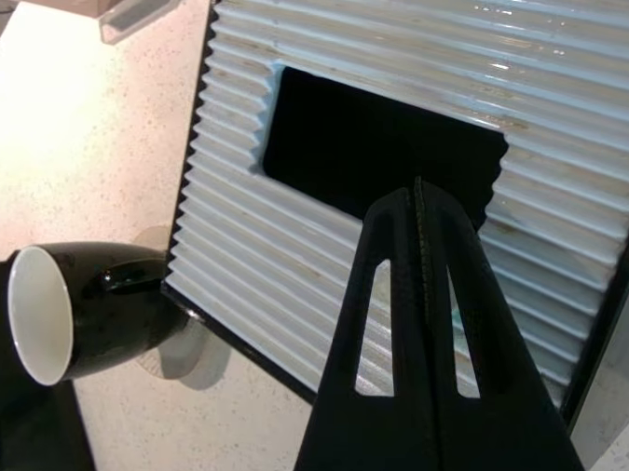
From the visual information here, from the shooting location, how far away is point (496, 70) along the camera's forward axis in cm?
11.7

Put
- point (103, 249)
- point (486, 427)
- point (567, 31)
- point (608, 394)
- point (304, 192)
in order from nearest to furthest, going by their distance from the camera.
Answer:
point (486, 427) < point (567, 31) < point (304, 192) < point (608, 394) < point (103, 249)

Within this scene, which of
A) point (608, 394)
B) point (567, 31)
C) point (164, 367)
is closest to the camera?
point (567, 31)

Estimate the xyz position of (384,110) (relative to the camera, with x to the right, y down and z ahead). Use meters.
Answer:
(0.017, -0.029, 0.140)

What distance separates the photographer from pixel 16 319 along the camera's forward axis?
1.398ft

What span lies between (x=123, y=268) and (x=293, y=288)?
243 mm

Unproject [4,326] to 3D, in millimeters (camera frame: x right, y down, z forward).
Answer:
(-283, 84, 581)

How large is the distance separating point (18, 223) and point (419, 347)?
63.7 centimetres

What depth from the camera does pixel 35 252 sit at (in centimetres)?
39.5

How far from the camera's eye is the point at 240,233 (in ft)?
0.57

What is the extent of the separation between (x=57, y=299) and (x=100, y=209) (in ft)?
0.46

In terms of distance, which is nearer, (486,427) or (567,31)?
(486,427)

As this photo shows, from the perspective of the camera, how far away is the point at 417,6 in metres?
0.13

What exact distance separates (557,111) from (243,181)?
0.300ft

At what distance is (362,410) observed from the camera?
0.08 meters

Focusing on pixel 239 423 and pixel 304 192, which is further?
pixel 239 423

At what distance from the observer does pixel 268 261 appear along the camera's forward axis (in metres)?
0.17

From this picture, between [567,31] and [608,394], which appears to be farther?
[608,394]

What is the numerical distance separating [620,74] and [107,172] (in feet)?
1.55

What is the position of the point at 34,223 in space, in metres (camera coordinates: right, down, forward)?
(-0.273, -0.011, 0.618)

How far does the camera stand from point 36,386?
0.60 metres

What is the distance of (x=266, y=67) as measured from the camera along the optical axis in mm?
164

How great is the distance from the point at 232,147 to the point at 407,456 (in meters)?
0.12
